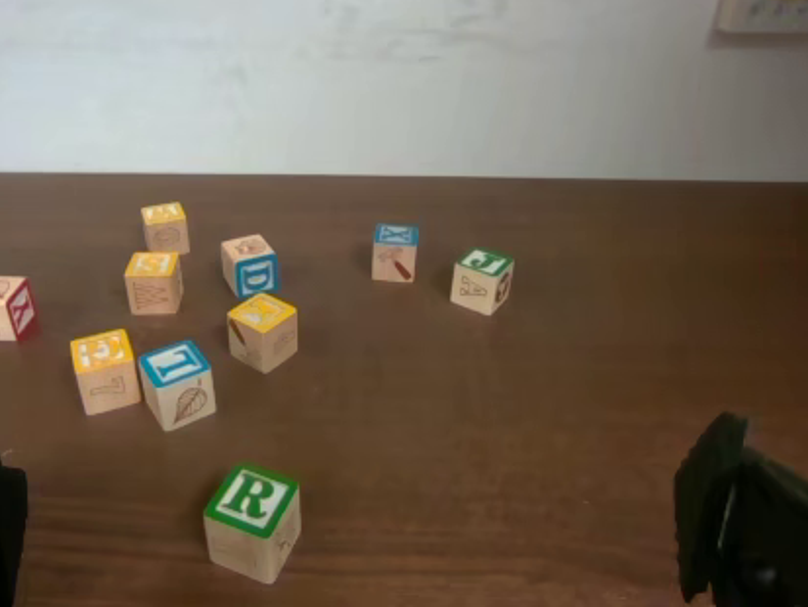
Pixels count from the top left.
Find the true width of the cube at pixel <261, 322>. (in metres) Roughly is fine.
0.04 m wide.
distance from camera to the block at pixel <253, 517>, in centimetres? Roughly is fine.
25 cm.
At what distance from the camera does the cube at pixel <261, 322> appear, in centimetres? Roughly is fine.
36 cm, roughly.
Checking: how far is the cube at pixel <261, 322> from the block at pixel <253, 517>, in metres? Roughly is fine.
I get 0.13 m.
